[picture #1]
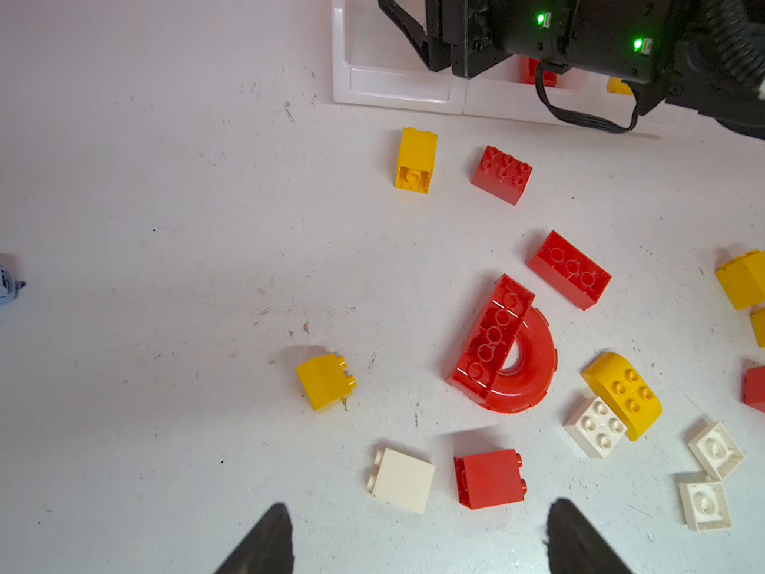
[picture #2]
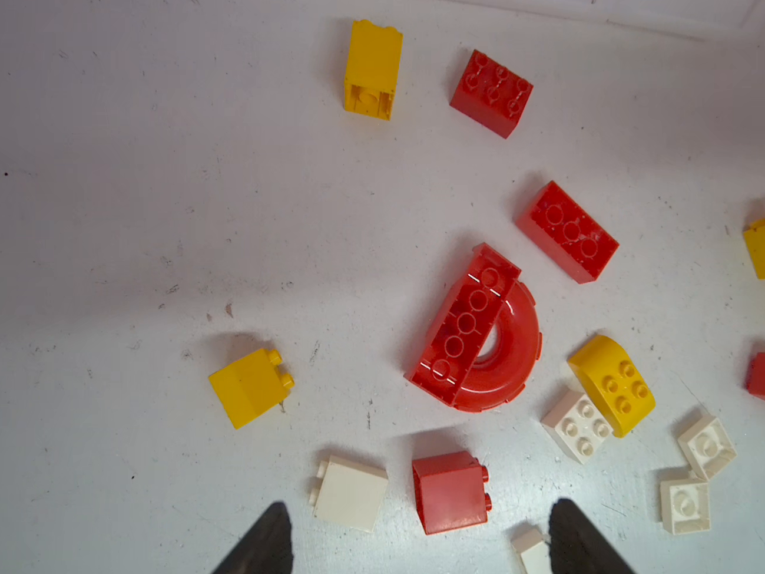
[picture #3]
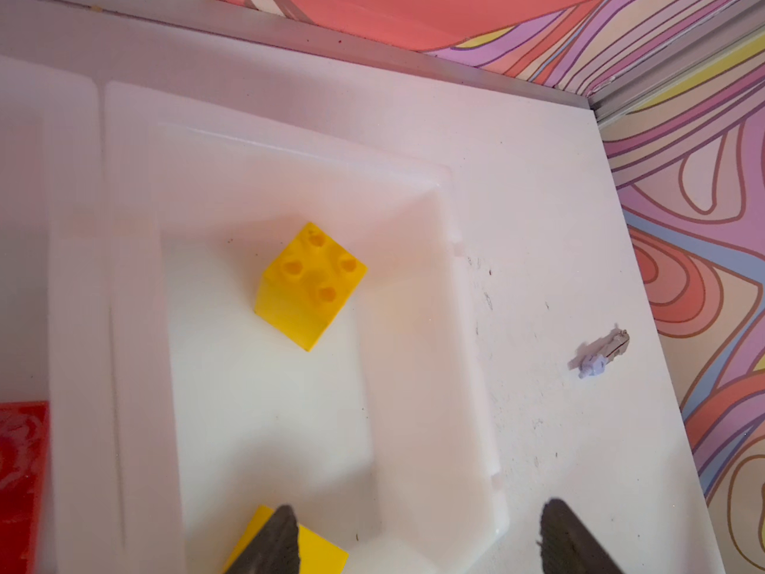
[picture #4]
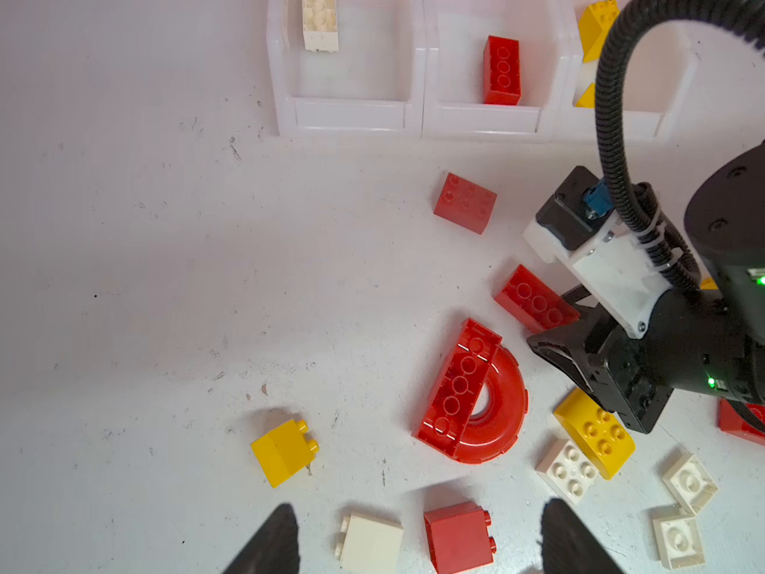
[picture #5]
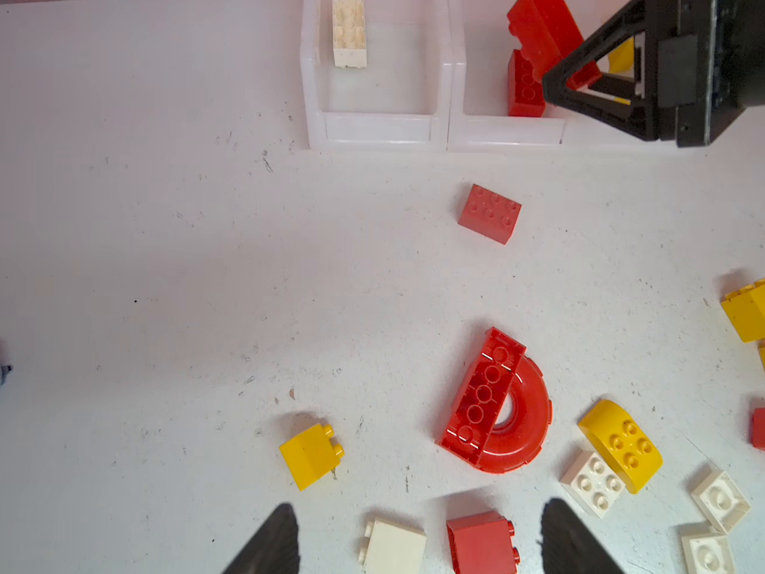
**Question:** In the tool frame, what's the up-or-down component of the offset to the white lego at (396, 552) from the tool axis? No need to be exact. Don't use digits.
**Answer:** down by eighteen centimetres

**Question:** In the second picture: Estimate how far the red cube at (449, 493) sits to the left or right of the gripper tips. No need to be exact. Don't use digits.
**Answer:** right by two centimetres

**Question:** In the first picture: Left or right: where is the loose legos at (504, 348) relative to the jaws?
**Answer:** right

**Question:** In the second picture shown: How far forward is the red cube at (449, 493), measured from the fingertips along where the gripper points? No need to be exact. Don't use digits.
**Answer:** ten centimetres

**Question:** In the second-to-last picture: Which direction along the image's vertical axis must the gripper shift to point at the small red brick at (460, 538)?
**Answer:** down

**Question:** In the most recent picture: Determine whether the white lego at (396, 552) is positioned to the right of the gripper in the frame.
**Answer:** no

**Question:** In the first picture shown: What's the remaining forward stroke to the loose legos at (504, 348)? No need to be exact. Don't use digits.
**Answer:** twenty centimetres

